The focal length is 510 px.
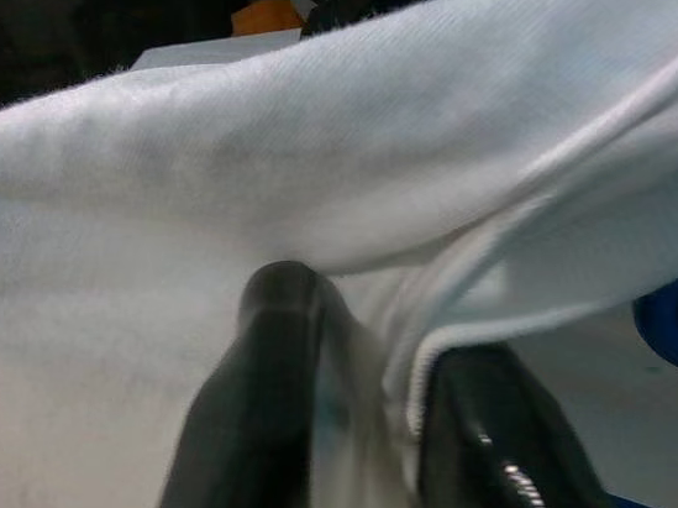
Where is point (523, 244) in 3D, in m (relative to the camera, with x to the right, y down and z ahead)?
(0.024, -0.001, 0.067)

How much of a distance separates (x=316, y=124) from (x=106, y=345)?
0.072 metres

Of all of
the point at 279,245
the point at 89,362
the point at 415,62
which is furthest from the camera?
the point at 89,362

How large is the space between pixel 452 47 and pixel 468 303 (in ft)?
0.108

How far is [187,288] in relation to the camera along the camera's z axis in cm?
10.0

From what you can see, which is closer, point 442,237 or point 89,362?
point 442,237

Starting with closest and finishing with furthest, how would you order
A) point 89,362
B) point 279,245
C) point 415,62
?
point 415,62, point 279,245, point 89,362

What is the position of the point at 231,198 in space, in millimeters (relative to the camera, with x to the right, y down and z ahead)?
(-18, -9, 85)

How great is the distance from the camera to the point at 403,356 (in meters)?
0.073

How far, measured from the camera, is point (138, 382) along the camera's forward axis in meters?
0.109

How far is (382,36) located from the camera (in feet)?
0.209

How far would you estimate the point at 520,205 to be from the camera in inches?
2.55

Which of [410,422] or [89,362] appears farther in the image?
[89,362]

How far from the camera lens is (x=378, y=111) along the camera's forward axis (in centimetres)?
6.8

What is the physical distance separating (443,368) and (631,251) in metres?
0.029

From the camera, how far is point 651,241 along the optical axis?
0.065 meters

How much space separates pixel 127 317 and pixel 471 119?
0.262 ft

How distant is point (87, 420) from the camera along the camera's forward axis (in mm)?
114

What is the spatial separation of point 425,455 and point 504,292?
0.024 m

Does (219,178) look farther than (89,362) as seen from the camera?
No

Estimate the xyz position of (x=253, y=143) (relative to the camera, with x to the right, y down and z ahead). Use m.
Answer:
(-0.013, -0.017, 0.076)

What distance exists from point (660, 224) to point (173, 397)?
0.095 metres

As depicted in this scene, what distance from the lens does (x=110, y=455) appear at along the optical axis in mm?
115
